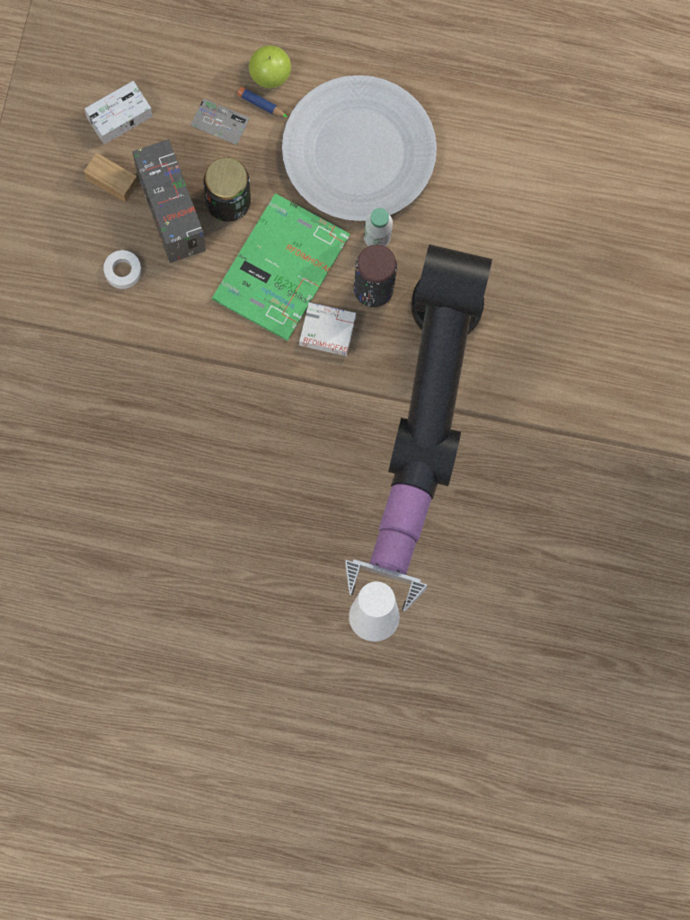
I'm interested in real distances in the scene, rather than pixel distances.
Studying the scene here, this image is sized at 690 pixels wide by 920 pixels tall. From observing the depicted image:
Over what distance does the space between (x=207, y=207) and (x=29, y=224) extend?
11.71 inches

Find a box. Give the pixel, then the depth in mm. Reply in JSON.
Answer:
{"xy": [119, 112], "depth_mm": 3419}

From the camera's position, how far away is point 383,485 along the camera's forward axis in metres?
4.044

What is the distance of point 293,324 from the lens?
3.378 m

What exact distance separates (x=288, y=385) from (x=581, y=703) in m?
0.848

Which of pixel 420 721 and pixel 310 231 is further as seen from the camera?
pixel 420 721

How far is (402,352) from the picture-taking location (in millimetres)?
3382

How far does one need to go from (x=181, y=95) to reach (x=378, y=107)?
33.4cm

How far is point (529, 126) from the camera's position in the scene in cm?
347.6

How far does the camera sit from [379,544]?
3.192m

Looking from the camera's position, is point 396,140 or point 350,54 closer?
point 396,140

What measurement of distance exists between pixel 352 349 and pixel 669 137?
65.7cm

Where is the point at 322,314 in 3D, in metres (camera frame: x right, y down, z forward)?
(-0.036, -0.240, 3.366)

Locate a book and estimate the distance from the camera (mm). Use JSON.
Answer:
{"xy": [280, 267], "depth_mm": 3400}

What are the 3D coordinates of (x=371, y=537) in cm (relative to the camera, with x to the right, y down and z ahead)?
(5.2, 15.2, 402.0)

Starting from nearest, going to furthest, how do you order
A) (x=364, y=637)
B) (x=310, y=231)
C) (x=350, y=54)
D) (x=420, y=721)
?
(x=364, y=637)
(x=310, y=231)
(x=420, y=721)
(x=350, y=54)

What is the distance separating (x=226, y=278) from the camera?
3.393m

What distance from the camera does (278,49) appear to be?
11.263ft

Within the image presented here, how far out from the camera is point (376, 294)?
10.898 ft
